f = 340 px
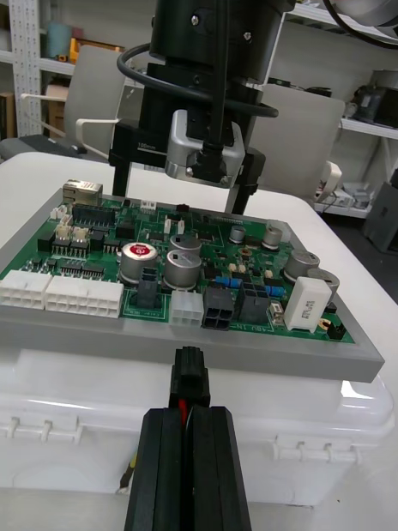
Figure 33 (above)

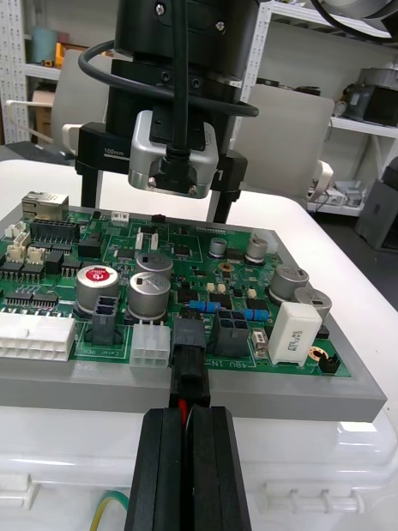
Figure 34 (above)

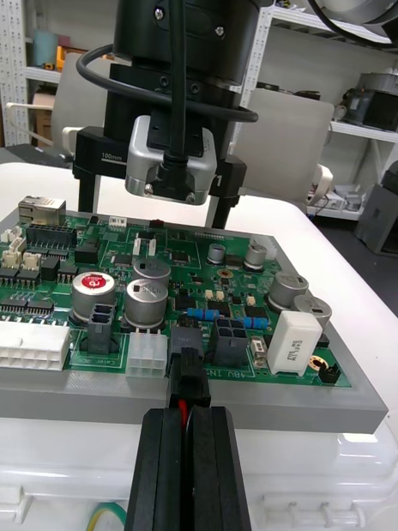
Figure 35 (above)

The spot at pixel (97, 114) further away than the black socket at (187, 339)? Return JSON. {"estimate": true}
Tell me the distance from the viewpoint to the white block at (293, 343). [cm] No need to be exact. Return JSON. {"estimate_cm": 13}
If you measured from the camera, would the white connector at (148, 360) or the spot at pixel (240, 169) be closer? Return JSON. {"estimate": "white connector at (148, 360)"}
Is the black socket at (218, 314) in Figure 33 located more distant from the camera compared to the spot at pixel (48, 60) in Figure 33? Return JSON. {"estimate": false}
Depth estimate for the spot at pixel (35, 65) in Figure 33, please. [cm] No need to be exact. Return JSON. {"estimate_cm": 209}
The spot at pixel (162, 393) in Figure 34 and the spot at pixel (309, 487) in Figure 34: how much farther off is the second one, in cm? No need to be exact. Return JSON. {"estimate_cm": 3}
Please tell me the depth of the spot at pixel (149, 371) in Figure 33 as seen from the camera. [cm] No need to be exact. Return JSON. {"estimate_cm": 16}
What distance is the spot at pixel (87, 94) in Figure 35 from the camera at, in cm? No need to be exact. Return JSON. {"estimate_cm": 162}
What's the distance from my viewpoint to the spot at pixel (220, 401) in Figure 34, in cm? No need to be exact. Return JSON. {"estimate_cm": 12}
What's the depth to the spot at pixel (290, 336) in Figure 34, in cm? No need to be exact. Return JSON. {"estimate_cm": 13}
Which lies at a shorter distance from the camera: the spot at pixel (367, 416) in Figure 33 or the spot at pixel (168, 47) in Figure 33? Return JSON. {"estimate": "spot at pixel (367, 416) in Figure 33"}
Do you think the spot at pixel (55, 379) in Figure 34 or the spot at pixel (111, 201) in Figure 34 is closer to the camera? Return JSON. {"estimate": "spot at pixel (55, 379) in Figure 34"}
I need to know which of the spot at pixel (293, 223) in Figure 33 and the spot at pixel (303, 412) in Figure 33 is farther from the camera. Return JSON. {"estimate": "spot at pixel (293, 223) in Figure 33"}
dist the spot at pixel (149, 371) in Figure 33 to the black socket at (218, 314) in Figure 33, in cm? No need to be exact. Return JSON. {"estimate_cm": 4}
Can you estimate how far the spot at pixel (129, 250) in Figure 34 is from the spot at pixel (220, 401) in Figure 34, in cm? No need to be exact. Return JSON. {"estimate_cm": 11}
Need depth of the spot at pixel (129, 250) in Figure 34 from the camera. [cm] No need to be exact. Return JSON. {"estimate_cm": 20}
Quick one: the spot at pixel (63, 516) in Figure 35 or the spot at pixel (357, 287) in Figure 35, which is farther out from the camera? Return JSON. {"estimate": "spot at pixel (357, 287) in Figure 35"}
